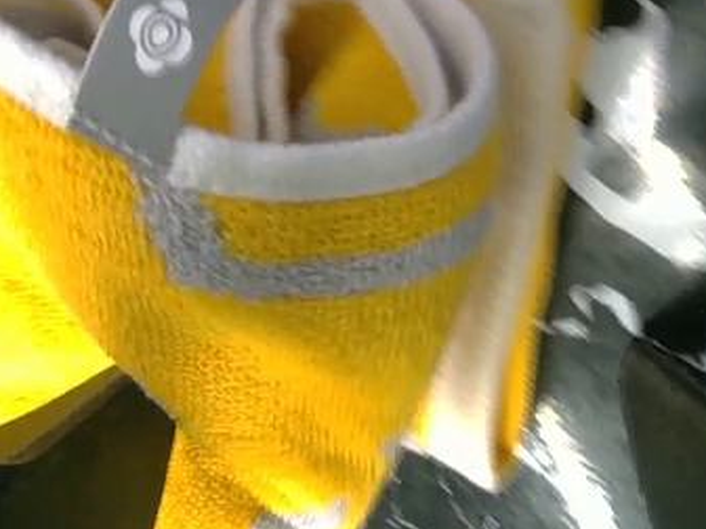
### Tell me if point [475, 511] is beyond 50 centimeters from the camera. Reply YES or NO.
NO.

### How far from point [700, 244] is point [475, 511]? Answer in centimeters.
10.1 centimeters.

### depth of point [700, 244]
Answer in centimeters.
12.7 centimeters.

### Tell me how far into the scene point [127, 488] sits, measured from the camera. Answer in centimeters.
12.4 centimeters.

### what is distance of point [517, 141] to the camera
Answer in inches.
5.1 inches.

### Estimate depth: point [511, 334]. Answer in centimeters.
14.8 centimeters.

